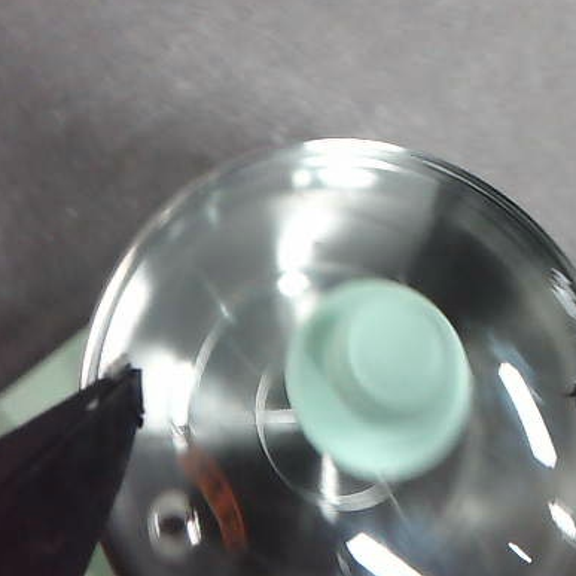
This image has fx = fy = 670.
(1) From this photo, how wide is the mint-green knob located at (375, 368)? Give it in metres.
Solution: 0.05 m
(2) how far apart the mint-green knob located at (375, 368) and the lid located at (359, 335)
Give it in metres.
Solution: 0.01 m
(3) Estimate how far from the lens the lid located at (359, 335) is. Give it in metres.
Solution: 0.16 m
